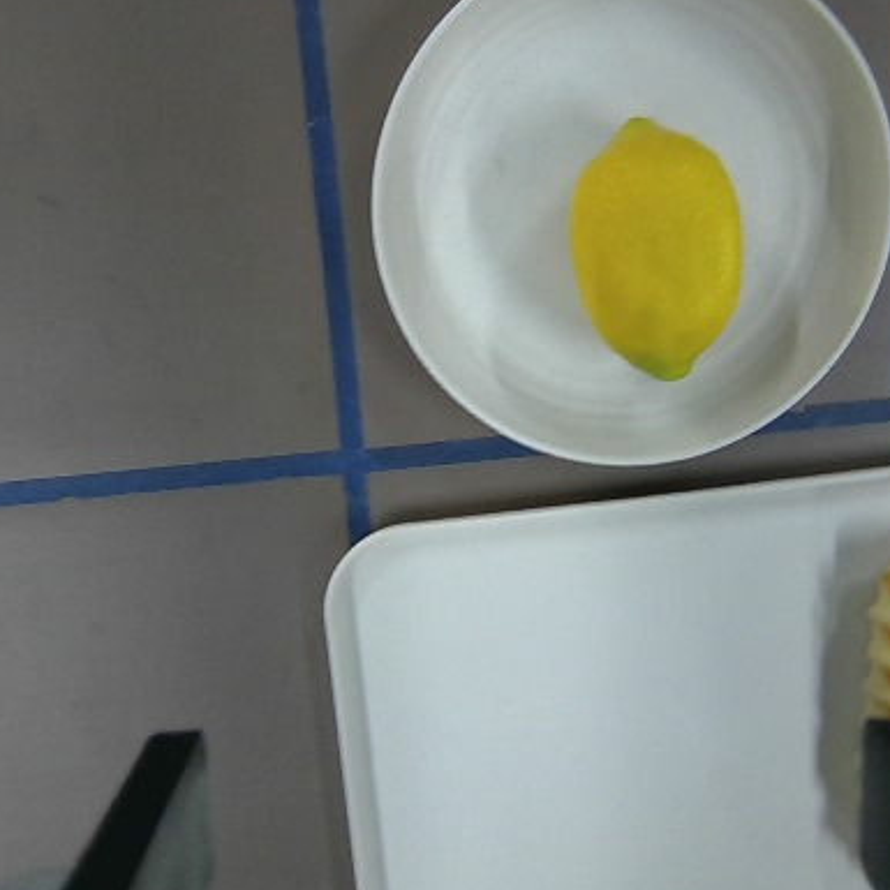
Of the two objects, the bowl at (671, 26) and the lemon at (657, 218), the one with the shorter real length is the lemon.
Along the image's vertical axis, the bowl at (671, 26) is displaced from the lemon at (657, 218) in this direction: up.
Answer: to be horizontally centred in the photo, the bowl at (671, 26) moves left.
